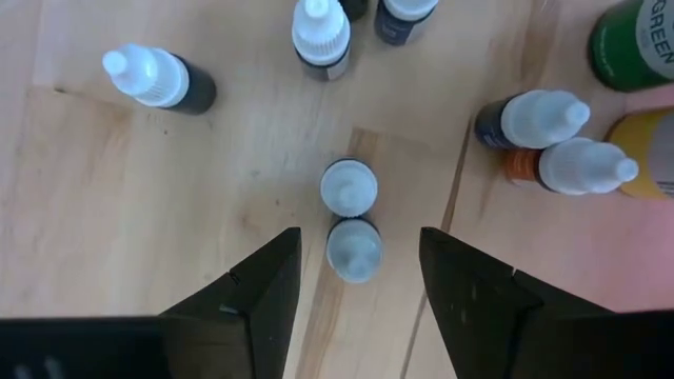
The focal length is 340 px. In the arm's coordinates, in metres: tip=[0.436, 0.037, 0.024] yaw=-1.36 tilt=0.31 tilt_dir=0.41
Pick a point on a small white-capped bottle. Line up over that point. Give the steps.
Small white-capped bottle: at (354, 247)
Where the gripper would land: (368, 247)
Error right in the picture ≈ -0.005 m
Error up in the picture ≈ 0.002 m
Picture right, in the arm's axes = (cos(yaw), sin(yaw)) = (cos(-1.36), sin(-1.36)) = (0.209, -0.978)
Picture up, in the arm's axes = (-sin(yaw), cos(yaw)) = (0.978, 0.209)
Move = error right · picture right + error up · picture up = -0.005 · (0.209, -0.978) + 0.002 · (0.978, 0.209) = (0.001, 0.005) m
New position = tip + move = (0.436, 0.037) + (0.001, 0.005) = (0.437, 0.042) m
Distance to move = √(0.001² + 0.005²) = 0.005 m
Lined up before the move (within 0.02 m)? 0.005 < 0.02, so yes
